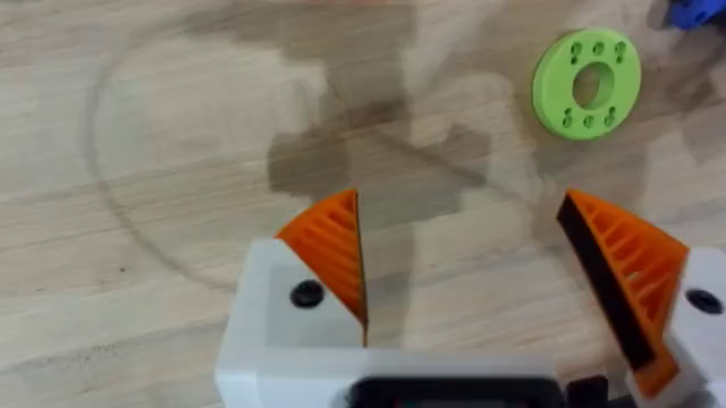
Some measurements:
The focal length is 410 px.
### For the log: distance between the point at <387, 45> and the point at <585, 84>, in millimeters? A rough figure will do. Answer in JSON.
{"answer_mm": 175}

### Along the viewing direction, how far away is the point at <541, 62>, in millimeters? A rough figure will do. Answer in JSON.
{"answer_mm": 341}

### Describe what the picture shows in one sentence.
Two orange-tipped gripper fingers on white mounts reach over a pale wood-grain surface with a green ring-shaped part with small holes, a partly visible blue object, and shadows on it.

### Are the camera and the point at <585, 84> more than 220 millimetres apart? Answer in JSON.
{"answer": true}

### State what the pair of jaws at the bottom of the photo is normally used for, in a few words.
Gripping and picking up objects

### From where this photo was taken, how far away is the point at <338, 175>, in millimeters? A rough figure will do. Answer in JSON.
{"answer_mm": 350}

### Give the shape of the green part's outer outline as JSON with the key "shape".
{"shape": "circle"}

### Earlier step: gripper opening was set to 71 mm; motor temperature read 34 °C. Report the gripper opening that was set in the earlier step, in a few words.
71 mm

